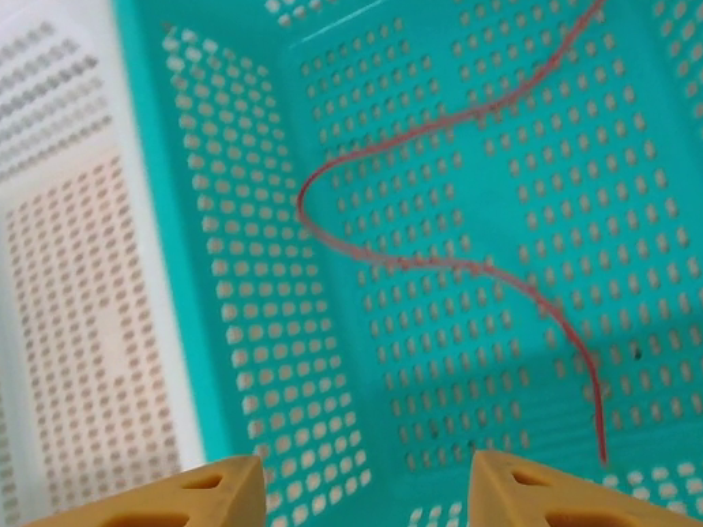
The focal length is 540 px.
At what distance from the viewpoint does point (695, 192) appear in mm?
249

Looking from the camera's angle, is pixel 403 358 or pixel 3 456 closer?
pixel 403 358

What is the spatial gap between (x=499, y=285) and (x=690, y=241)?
90mm

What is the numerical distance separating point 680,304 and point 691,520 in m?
0.213

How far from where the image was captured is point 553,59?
280 mm

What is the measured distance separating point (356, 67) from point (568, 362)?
205 millimetres

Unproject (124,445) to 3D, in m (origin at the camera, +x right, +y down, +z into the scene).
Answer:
(-0.152, 0.123, 0.358)

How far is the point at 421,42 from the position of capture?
309 millimetres

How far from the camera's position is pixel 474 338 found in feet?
0.924

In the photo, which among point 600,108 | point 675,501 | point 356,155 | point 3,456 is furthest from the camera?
point 3,456

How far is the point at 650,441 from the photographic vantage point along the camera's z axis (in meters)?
0.243

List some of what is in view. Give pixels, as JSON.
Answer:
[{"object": "single red cable", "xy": [450, 263]}]

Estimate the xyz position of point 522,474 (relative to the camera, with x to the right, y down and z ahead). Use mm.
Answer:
(26, 32, 80)

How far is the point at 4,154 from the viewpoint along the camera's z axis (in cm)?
38.6

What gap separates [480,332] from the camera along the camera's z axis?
0.922ft

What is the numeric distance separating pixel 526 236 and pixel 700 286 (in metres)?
0.083

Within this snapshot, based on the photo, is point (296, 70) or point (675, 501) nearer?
point (675, 501)

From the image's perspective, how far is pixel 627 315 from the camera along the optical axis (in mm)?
255
